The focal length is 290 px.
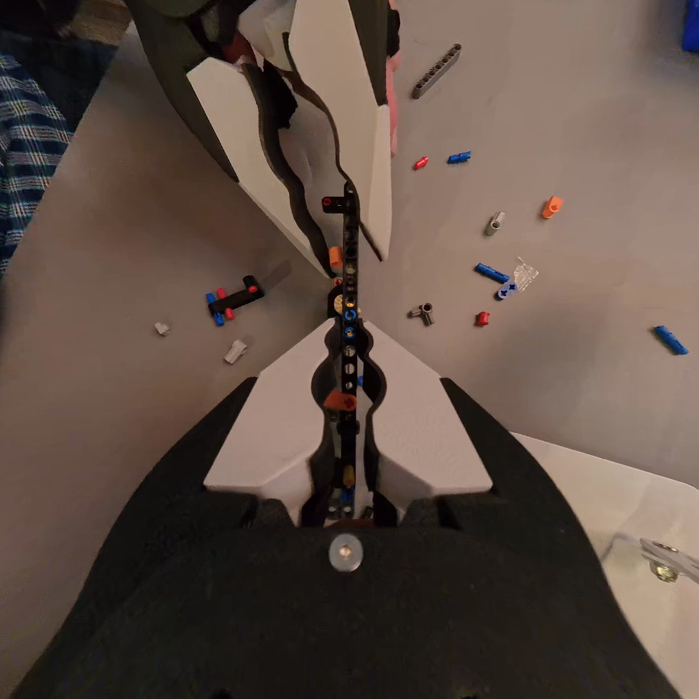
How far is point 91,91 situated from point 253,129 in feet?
0.84

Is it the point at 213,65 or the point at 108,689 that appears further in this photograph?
the point at 213,65

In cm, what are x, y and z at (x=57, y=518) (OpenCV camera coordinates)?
(-18.8, 10.9, 18.9)

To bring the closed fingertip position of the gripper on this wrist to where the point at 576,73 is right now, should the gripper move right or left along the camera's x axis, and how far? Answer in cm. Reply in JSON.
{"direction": "right", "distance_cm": 18.7}

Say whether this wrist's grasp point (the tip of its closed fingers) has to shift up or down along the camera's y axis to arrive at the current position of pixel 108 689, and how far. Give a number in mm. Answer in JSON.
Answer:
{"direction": "down", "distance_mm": 57}

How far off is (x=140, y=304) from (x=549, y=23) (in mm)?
406

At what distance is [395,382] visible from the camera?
9.3cm

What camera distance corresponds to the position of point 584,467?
191 mm

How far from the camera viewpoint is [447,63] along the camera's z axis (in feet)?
0.77

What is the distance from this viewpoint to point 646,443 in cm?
19.7

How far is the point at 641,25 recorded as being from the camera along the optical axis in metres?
0.25

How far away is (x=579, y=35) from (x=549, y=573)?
0.40 metres

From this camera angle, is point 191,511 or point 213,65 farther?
point 213,65

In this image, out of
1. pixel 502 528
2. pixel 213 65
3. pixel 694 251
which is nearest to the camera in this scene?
pixel 502 528

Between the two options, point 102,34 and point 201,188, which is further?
point 102,34

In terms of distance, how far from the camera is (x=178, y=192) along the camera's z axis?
0.23 metres

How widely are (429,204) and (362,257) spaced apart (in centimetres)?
6.7

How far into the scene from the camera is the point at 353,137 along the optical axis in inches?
4.73

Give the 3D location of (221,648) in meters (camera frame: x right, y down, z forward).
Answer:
(-0.017, 0.040, 0.040)

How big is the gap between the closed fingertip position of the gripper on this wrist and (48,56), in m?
0.36

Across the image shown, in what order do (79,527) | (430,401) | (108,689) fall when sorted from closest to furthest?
(108,689) → (430,401) → (79,527)

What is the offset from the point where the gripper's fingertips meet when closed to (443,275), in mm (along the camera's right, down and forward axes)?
(69, -39, 64)

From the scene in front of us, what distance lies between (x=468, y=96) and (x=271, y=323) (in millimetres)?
244

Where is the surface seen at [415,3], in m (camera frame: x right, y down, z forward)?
(0.057, -0.298, 0.253)

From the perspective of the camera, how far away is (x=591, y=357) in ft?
0.68

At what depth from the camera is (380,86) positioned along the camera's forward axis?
109mm

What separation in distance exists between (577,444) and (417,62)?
32.1 cm
